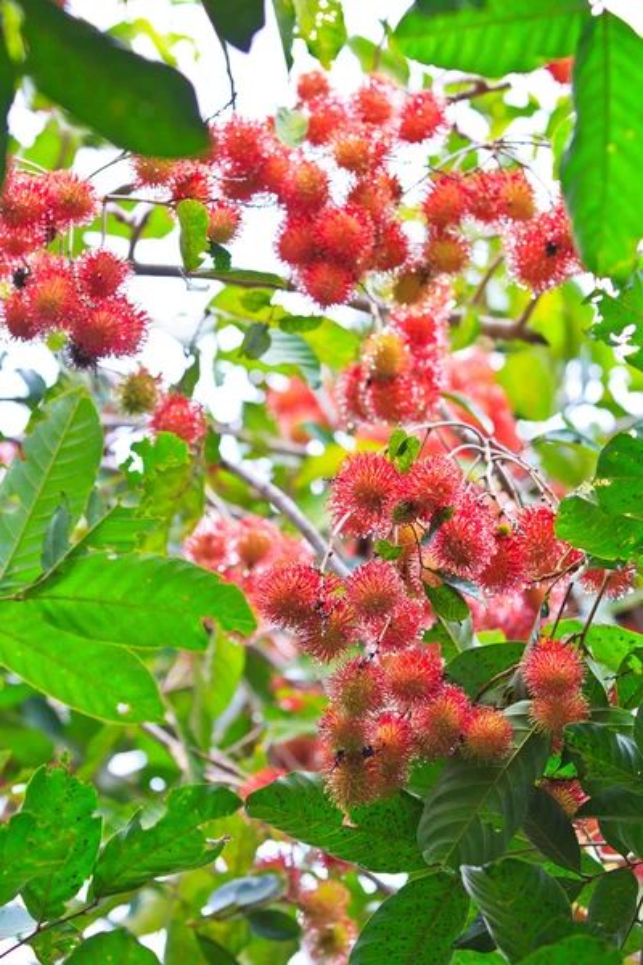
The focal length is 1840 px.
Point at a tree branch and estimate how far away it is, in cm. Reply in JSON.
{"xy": [286, 512], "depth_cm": 165.4}
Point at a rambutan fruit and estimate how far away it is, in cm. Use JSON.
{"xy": [364, 494], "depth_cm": 120.9}
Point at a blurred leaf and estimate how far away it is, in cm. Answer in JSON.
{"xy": [164, 840], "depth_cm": 116.3}
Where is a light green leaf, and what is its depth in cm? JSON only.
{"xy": [142, 602], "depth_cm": 120.8}
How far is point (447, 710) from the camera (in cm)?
113.8
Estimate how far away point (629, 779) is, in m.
1.11
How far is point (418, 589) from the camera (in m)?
1.23
